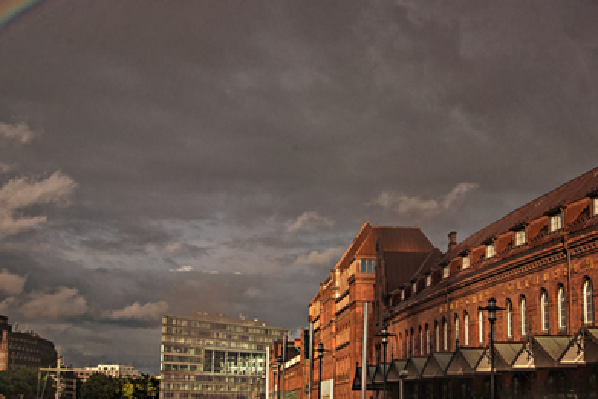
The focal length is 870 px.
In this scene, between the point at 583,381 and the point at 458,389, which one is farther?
the point at 458,389

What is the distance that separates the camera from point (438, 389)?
55447 millimetres

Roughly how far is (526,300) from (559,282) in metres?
3.97

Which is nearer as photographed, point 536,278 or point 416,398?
point 536,278

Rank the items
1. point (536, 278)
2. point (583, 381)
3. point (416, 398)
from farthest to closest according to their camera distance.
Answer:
point (416, 398) > point (536, 278) > point (583, 381)

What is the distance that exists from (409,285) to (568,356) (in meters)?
42.0

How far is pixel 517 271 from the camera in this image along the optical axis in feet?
152

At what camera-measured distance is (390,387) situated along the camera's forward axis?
225 feet

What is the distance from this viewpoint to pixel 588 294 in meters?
38.2

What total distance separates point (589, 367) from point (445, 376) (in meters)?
10.9

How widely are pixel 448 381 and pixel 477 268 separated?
278 inches

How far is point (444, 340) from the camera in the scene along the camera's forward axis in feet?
197

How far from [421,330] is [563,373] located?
28.5 m

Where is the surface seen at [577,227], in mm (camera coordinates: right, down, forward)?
(12797, 1275, 39077)

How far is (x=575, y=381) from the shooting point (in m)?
37.0

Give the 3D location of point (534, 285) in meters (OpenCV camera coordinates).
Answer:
(12.18, 4.44, 44.16)

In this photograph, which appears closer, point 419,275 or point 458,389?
point 458,389

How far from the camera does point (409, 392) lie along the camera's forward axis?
63438 millimetres

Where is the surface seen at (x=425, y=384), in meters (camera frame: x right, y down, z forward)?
(8.60, 12.53, 58.37)

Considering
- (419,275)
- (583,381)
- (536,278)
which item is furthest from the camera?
(419,275)

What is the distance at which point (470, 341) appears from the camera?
54.1 metres

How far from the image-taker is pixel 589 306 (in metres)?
38.1

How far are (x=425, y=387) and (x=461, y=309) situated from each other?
6.34 metres
